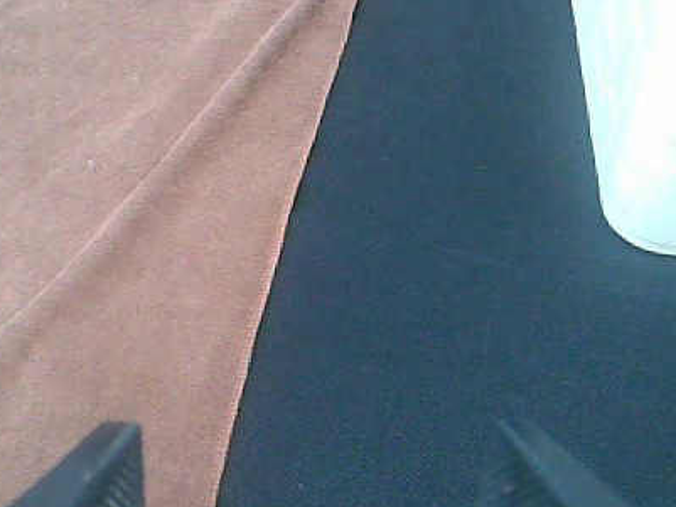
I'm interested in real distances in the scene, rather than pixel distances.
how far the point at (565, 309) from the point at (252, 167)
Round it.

The segment joining the point at (565, 309) and the point at (252, 167) has a length of 18 centimetres.

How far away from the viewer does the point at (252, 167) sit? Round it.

The estimated depth of the point at (252, 167) from the camera is 47 centimetres.

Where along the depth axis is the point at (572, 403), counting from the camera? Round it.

Along the camera's viewing axis, the point at (572, 403) is 38 centimetres out.

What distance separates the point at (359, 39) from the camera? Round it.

The point at (359, 39) appears at a camera distance of 54 centimetres.

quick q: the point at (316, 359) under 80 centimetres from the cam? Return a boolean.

true

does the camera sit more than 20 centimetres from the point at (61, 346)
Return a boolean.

true

